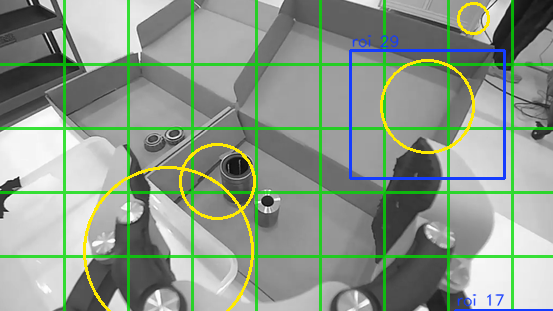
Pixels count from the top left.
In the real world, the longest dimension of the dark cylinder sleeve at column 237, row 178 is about 0.082 m.
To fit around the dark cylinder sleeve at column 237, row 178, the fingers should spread 0.047 m.
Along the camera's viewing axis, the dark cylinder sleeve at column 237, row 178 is 0.369 m out.
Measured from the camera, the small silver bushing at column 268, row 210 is 0.358 m away.
